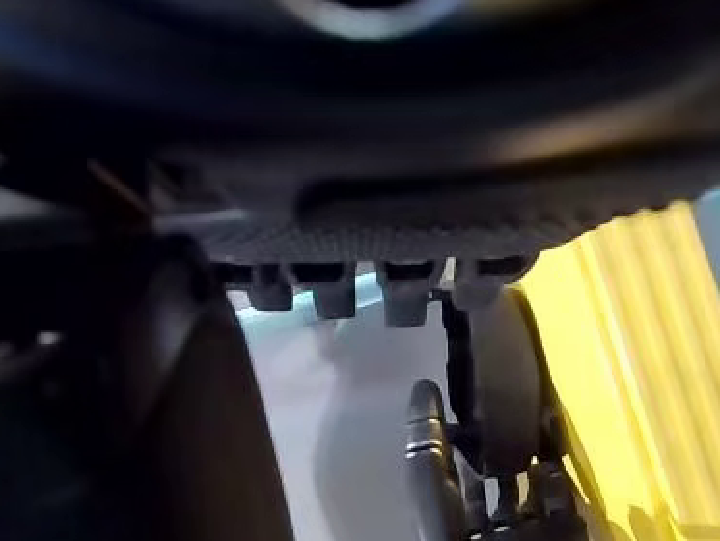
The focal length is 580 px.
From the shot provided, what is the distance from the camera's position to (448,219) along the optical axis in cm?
6.3

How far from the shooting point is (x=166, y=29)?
1.81 inches

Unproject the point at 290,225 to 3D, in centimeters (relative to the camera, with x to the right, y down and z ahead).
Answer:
(-0.8, -0.5, 6.5)

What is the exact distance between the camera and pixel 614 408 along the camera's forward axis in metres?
0.25

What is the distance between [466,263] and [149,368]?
0.06 meters

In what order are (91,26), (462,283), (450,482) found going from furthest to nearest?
(450,482) → (462,283) → (91,26)

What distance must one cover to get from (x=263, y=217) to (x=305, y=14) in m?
0.02

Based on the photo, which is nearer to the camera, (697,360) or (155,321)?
(155,321)

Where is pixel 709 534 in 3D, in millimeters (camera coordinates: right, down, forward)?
(133, 100, 219)

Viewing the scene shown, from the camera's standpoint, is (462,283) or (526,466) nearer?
(462,283)

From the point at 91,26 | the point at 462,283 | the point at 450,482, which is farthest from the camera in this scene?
the point at 450,482

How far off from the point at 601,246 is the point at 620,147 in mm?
189

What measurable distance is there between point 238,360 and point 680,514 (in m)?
0.22

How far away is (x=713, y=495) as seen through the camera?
0.22m

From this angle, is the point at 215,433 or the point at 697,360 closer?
the point at 215,433

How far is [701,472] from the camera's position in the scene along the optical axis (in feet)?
0.73

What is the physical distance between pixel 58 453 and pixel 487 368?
313 millimetres

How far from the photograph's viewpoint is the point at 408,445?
0.32 m

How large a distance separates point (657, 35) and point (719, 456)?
0.22 meters

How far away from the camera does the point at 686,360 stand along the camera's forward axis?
0.23m

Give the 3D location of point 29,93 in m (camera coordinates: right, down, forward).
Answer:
(-0.027, -0.014, 0.048)

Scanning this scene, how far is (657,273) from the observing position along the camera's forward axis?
22.9cm

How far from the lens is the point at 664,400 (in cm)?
22.5
